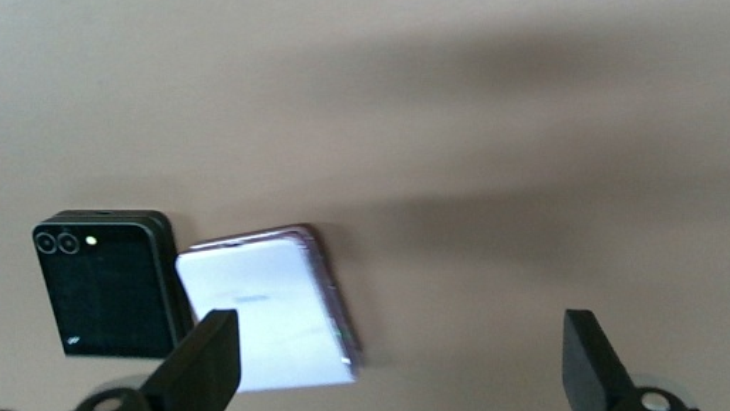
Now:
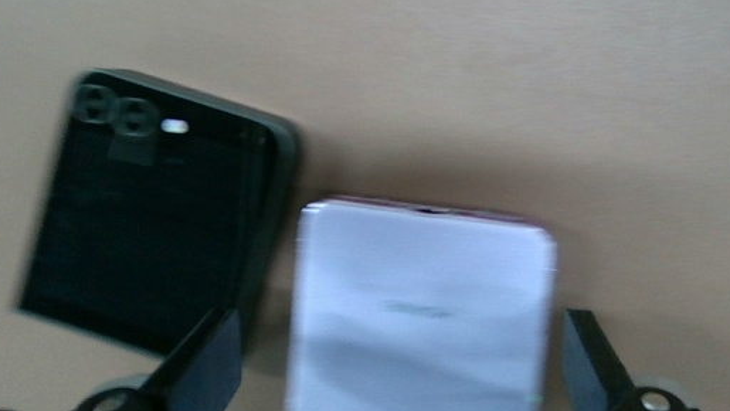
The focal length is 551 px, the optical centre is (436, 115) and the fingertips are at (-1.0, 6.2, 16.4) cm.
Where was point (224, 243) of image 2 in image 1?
[146, 292]
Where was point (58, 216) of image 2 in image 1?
[60, 304]
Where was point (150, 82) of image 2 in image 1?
[68, 220]
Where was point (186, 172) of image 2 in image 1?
[109, 262]
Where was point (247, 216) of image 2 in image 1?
[148, 275]
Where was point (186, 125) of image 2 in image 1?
[94, 238]
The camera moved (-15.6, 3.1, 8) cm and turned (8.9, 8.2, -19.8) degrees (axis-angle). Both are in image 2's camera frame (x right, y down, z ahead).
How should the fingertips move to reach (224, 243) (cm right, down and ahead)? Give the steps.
Match in image 1: (146, 292)
Lens distortion: small
Without the rotation = (146, 292) rotated by (-8.9, -8.2, 19.8) degrees = (-50, 270)
Disparity in x = -50 - 224 = -274 px
Pixels from centre = -50 - 436 = -486 px
Depth = (focal length * move right - pixels from centre * move ahead) / disparity = (551 * (-15.6) - (-486) * 8) / (-274) = (-8595.6 - (-3888)) / (-274) = -4707.6 / (-274) = 17.2 cm
Right of the camera = (x - centre x) * depth / focal length = (224 - 436) * 17.2 / 551 = -6.6 cm
Down from the camera = (y - centre y) * depth / focal length = (243 - 115) * 17.2 / 551 = 4.0 cm
From the fingertips = (right, down, depth) - fingertips = (-6.6, 4.0, 17.2) - (-1.0, 6.2, 16.4) = (-5.6, -2.2, 0.8) cm
Would the fingertips close on that exact spot? no
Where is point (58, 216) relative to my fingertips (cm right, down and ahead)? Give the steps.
Match in image 1: (60, 304)
Lens distortion: small
Without the rotation = (60, 304) rotated by (-8.9, -8.2, 19.8) degrees = (-162, 252)
Disparity in x = -162 - 58 = -220 px
Pixels from centre = -162 - 436 = -598 px
Depth = (focal length * move right - pixels from centre * move ahead) / disparity = (551 * (-15.6) - (-598) * 8) / (-220) = (-8595.6 - (-4784)) / (-220) = -3811.6 / (-220) = 17.3 cm
Right of the camera: about -12.0 cm
Down from the camera: about 3.2 cm
From the fingertips = (right, down, depth) - fingertips = (-12.0, 3.2, 17.3) - (-1.0, 6.2, 16.4) = (-11.0, -3.0, 0.9) cm
Would the fingertips close on that exact spot? no
